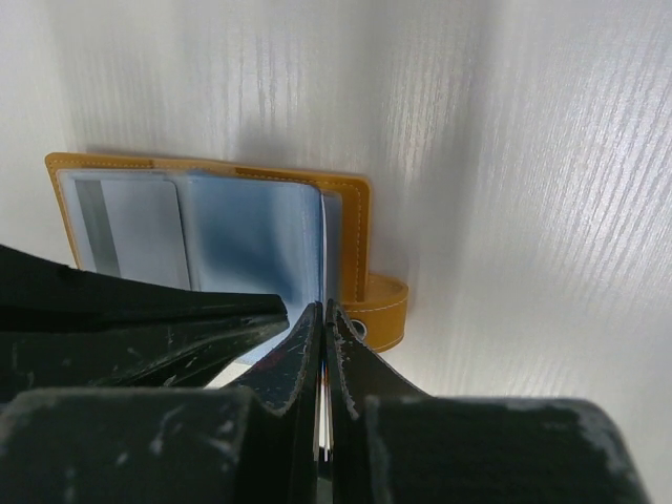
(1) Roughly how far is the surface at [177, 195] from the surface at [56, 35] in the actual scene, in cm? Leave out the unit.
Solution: 9.4
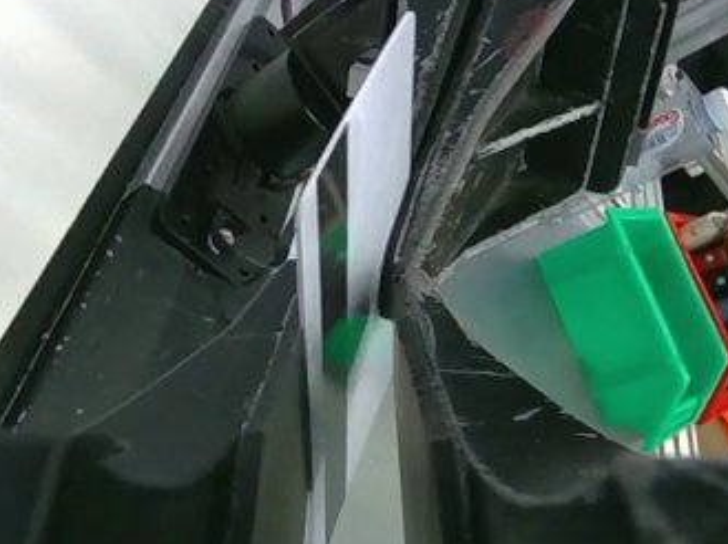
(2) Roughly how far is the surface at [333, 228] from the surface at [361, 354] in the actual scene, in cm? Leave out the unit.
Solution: 3.2
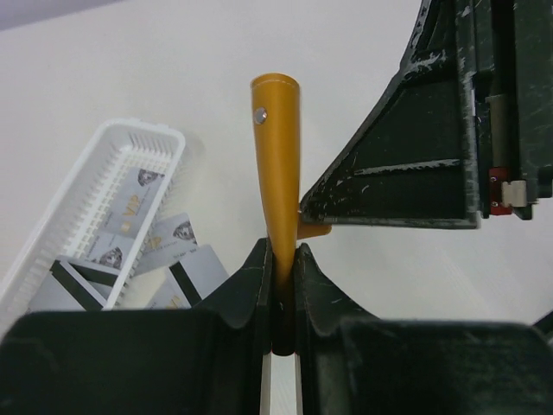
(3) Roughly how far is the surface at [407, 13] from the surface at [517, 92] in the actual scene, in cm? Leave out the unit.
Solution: 58.0
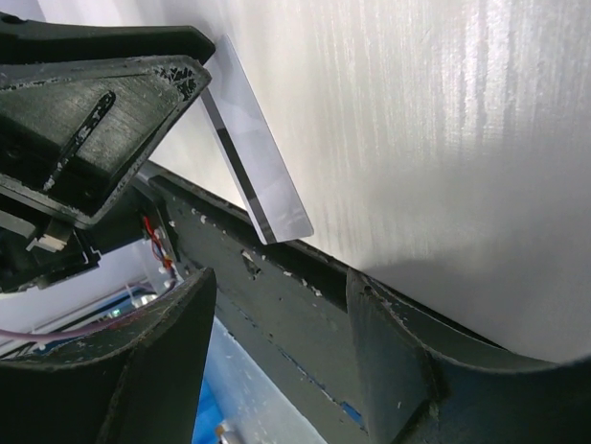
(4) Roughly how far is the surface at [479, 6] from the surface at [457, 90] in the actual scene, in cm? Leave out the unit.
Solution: 1.5
